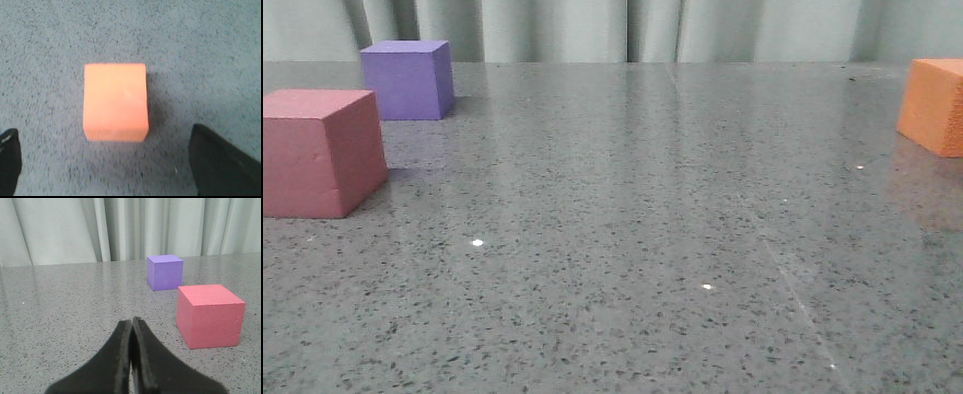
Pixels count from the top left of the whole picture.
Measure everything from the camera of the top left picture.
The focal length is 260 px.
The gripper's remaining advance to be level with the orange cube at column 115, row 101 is 4.6 in.
